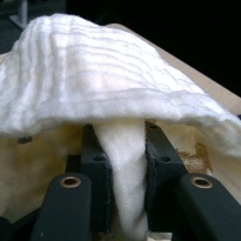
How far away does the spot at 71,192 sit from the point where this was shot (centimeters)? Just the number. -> 6.5
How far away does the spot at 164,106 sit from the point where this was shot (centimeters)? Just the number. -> 8.6
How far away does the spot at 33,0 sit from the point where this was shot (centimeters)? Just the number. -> 218.8
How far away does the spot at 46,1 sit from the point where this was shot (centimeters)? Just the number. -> 224.0
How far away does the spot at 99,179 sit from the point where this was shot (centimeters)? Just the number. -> 7.8
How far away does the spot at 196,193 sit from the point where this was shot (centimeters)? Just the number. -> 6.8
